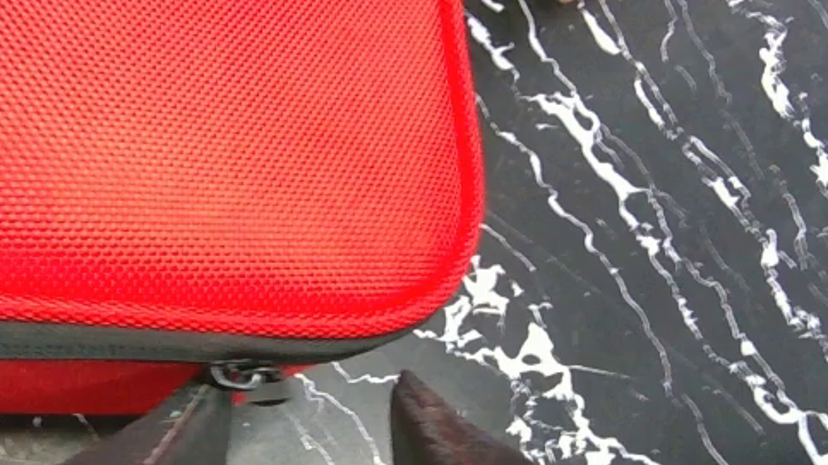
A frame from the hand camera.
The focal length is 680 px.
To line the gripper up with the red case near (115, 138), it needs to move 3.5 cm left.
The forward distance from the fingertips along the gripper's axis to the red case is 2.1 cm.
